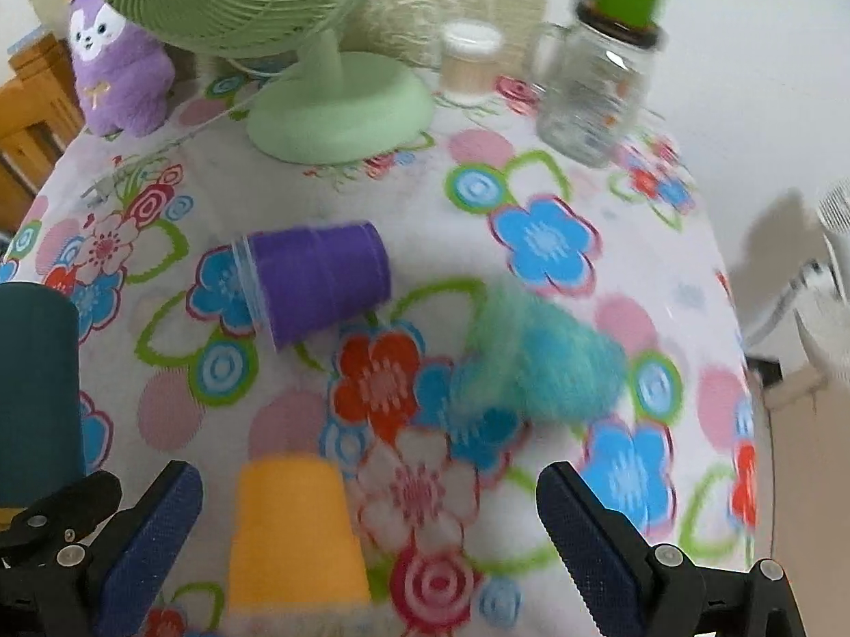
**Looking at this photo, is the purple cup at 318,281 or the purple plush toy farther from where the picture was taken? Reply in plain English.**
Seen from the camera, of the purple cup at 318,281 and the purple plush toy the further one is the purple plush toy.

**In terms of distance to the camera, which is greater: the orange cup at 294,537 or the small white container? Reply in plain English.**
Between the orange cup at 294,537 and the small white container, the one lying at greater depth is the small white container.

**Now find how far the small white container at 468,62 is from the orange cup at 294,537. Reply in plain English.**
A straight line from the orange cup at 294,537 to the small white container would be 37.9 centimeters long.

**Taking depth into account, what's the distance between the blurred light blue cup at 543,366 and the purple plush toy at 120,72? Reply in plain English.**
From the blurred light blue cup at 543,366 to the purple plush toy it is 46.0 centimeters.

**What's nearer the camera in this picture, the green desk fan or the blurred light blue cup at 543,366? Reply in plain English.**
Between the green desk fan and the blurred light blue cup at 543,366, the one that comes first in depth is the blurred light blue cup.

